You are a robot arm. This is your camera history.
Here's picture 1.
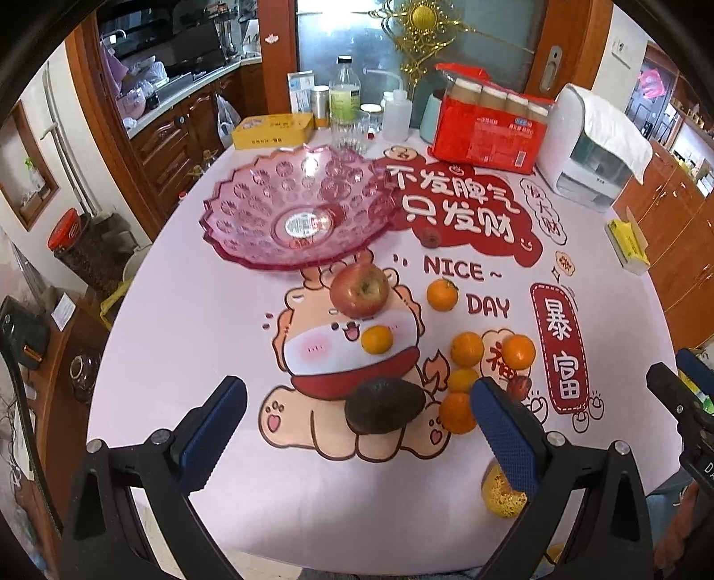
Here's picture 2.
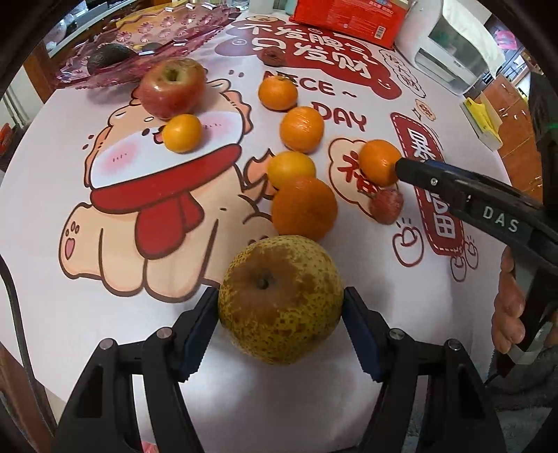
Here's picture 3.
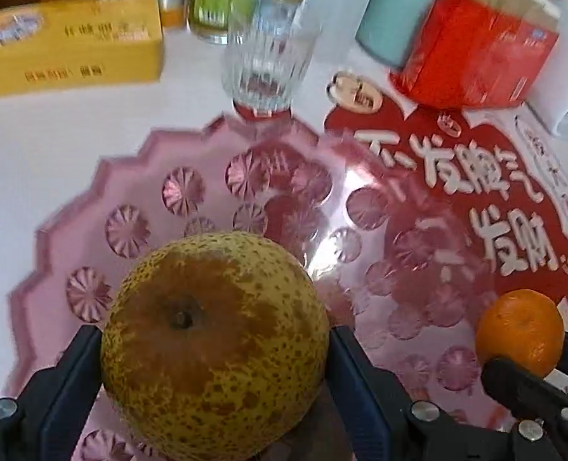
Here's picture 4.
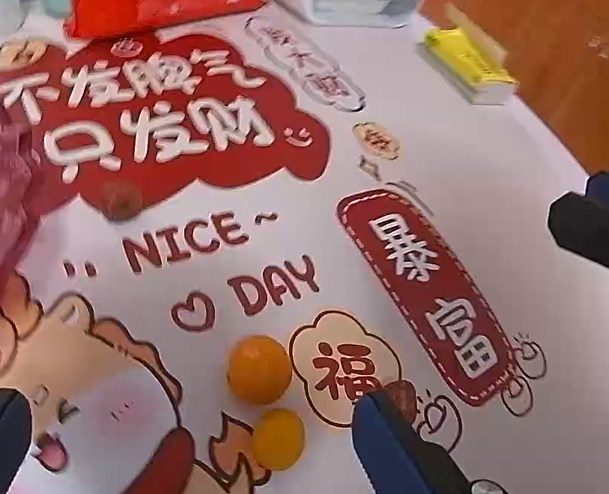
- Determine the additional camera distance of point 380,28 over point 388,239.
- 305 millimetres
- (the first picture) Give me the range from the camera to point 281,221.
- 409 millimetres
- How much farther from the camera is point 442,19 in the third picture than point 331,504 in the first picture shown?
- 133 millimetres
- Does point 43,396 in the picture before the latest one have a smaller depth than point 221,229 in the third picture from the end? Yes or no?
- Yes
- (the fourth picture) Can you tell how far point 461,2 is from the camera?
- 1912 millimetres
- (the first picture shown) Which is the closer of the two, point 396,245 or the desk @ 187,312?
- The desk @ 187,312
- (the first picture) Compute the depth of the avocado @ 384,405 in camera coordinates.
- 232 millimetres
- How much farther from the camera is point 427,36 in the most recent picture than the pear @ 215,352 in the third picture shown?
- 575 millimetres
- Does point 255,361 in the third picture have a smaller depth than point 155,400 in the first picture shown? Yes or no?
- Yes
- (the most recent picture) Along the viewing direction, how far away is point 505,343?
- 375 millimetres
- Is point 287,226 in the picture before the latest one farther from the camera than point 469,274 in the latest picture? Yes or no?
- No
